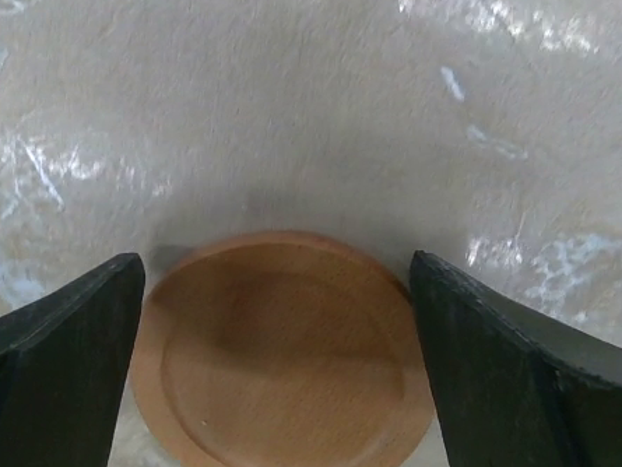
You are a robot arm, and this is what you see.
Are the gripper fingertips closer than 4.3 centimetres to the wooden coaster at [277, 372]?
yes
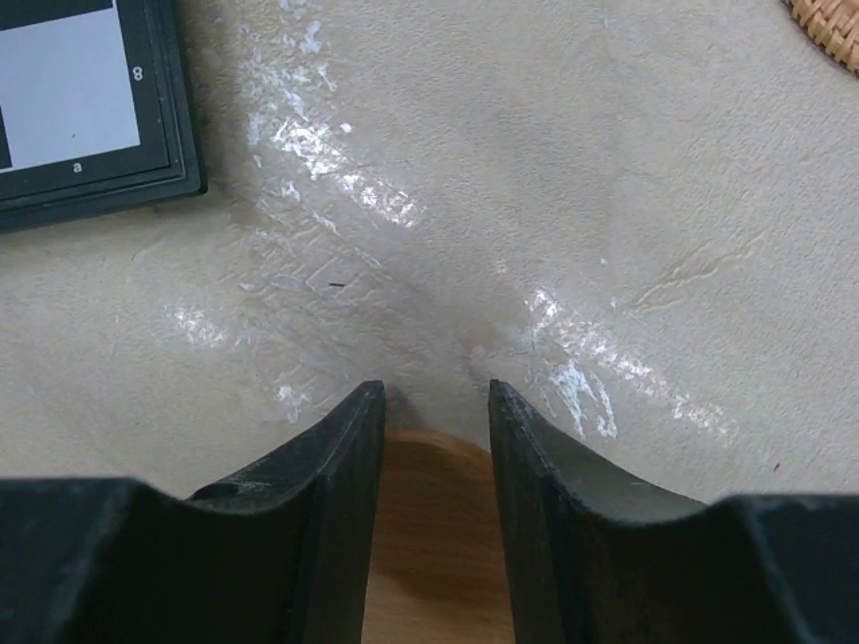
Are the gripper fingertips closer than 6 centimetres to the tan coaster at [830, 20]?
no
